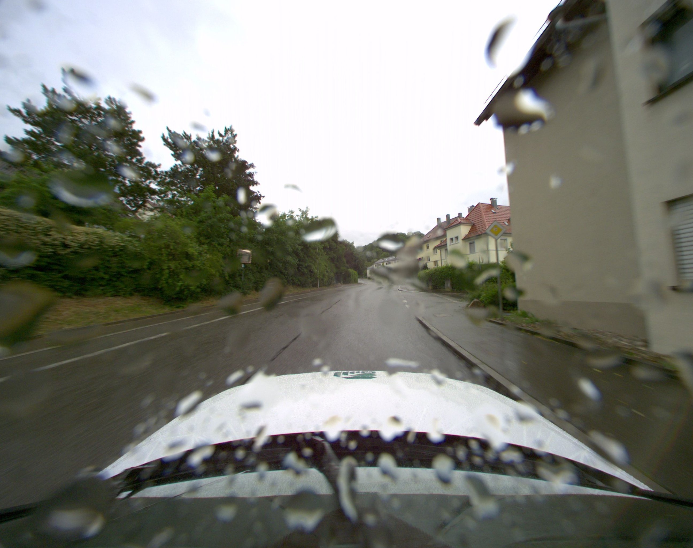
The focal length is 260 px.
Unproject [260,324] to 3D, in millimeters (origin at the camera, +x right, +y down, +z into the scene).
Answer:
(-2801, 1586, 8016)

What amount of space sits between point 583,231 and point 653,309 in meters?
2.19

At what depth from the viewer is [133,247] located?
1048 cm

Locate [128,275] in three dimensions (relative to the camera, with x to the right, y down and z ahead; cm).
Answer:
(-920, 13, 1069)

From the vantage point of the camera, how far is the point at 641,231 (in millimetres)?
4045

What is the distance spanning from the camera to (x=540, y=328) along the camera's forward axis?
229 inches

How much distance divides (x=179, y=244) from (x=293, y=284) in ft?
49.3

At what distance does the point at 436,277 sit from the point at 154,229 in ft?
69.3

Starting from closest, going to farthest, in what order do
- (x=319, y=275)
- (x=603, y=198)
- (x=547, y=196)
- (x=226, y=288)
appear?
1. (x=603, y=198)
2. (x=547, y=196)
3. (x=226, y=288)
4. (x=319, y=275)

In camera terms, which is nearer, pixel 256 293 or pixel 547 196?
pixel 547 196

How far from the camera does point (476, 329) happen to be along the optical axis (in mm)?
6730

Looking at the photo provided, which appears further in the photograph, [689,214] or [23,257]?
[23,257]

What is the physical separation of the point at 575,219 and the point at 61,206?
18.2 meters

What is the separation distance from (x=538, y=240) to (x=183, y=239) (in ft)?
45.4

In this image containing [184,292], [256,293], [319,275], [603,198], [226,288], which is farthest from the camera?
[319,275]

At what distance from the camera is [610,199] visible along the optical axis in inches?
196

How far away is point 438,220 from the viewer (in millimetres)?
60435

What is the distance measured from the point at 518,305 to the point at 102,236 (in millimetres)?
14202

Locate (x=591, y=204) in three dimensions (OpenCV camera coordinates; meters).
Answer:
(4.95, -1.39, 5.35)

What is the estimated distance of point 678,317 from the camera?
3.64 metres

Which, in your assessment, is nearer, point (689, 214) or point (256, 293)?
point (689, 214)

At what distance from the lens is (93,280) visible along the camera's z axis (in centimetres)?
946

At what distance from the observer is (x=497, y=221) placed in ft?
23.8
